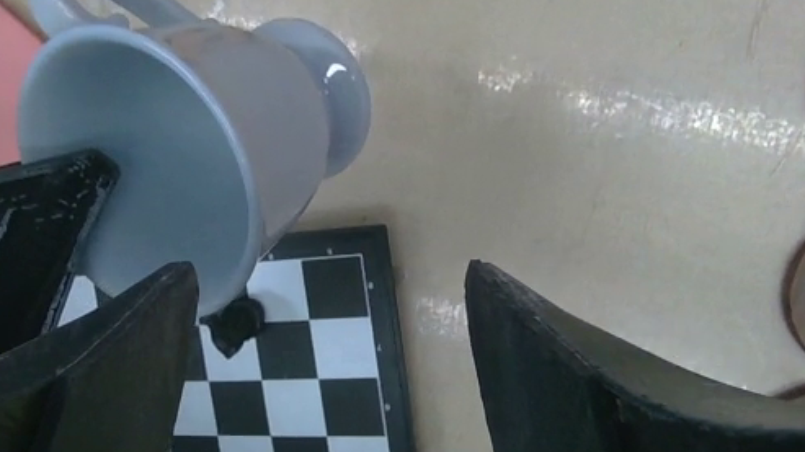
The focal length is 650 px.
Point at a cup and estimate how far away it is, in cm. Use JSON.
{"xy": [221, 121], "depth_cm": 15.3}
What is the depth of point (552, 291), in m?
0.348
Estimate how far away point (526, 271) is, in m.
0.350
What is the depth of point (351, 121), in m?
0.237
